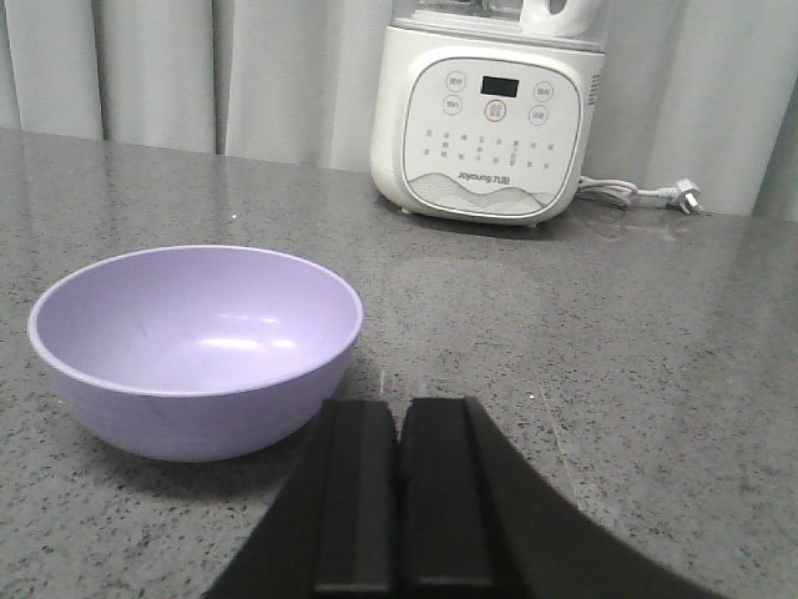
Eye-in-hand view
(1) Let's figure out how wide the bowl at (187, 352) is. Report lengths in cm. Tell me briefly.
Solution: The breadth of the bowl at (187, 352) is about 11.3 cm.
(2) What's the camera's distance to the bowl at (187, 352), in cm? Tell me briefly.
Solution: Measured from the camera, the bowl at (187, 352) is 30.6 cm away.
